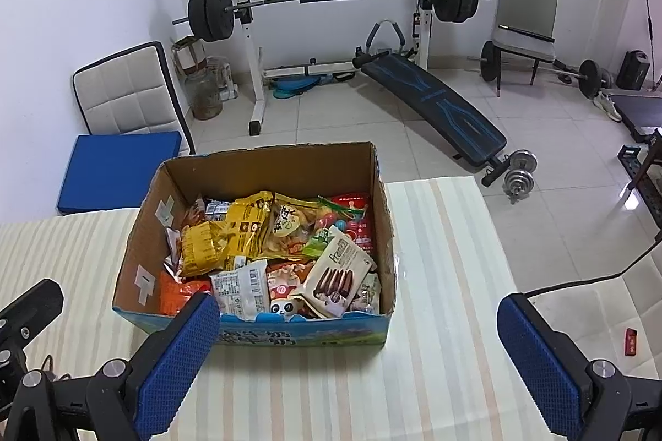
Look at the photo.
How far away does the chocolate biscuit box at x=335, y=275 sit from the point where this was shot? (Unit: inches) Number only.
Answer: 15.4
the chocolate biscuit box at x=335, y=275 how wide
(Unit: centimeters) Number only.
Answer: 6.2
